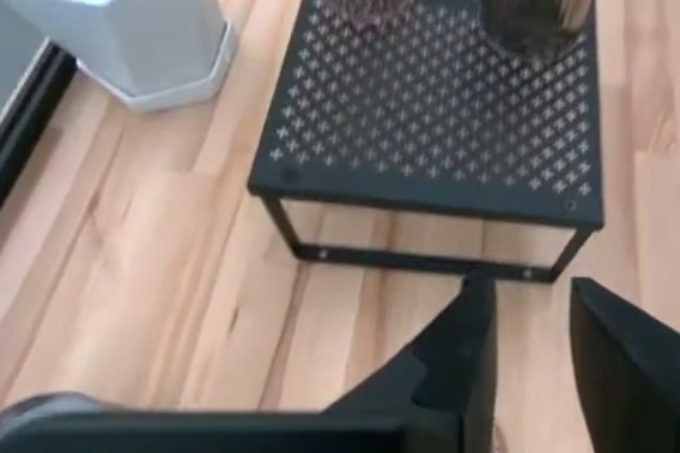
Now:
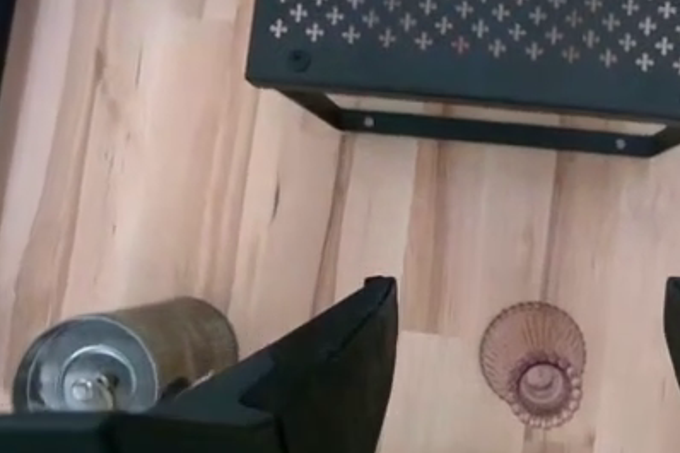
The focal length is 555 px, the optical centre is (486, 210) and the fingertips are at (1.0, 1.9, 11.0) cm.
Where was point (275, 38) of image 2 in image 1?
[273, 160]
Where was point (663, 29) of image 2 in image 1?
[546, 164]
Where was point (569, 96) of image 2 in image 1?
[483, 205]
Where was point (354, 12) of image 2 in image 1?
[332, 147]
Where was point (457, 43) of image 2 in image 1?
[404, 169]
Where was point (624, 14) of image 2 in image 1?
[519, 154]
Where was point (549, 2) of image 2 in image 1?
[469, 146]
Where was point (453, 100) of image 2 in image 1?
[402, 207]
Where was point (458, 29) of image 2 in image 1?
[406, 160]
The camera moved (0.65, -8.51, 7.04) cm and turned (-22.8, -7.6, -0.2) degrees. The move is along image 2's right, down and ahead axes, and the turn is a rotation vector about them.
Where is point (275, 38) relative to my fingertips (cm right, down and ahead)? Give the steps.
Same point in image 1: (273, 160)
Lens distortion: small
Without the rotation = (273, 160) rotated by (22.8, 7.6, 0.2) degrees = (335, -77)
Shift in y = -77 - 38 = -115 px
Pixels from centre = -77 - 210 = -287 px
Depth = (focal length * move down - pixels from centre * move ahead) / shift = (555 * (-8.51) - (-287) * 7.04) / (-115) = (-4723.05 - (-2020.48)) / (-115) = -2702.57 / (-115) = 23.5 cm
Right of the camera = (x - centre x) * depth / focal length = (275 - 486) * 23.5 / 555 = -8.9 cm
Down from the camera = (y - centre y) * depth / focal length = (38 - 210) * 23.5 / 555 = -7.3 cm
Offset = (right, down, depth) - fingertips = (-8.9, -7.3, 23.5) - (1.0, 1.9, 11.0) = (-9.9, -9.2, 12.5) cm
Would closing now pinch that exact spot? no
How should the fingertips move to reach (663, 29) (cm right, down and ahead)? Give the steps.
Same point in image 1: (546, 164)
Lens distortion: small
Without the rotation = (546, 164) rotated by (22.8, 7.6, 0.2) degrees = (636, -84)
Shift in y = -84 - 29 = -113 px
Pixels from centre = -84 - 210 = -294 px
Depth = (focal length * move down - pixels from centre * move ahead) / shift = (555 * (-8.51) - (-294) * 7.04) / (-113) = (-4723.05 - (-2069.76)) / (-113) = -2653.29 / (-113) = 23.5 cm
Right of the camera = (x - centre x) * depth / focal length = (663 - 486) * 23.5 / 555 = 7.5 cm
Down from the camera = (y - centre y) * depth / focal length = (29 - 210) * 23.5 / 555 = -7.7 cm
Offset = (right, down, depth) - fingertips = (7.5, -7.7, 23.5) - (1.0, 1.9, 11.0) = (6.5, -9.6, 12.5) cm
Would closing now pinch that exact spot? no
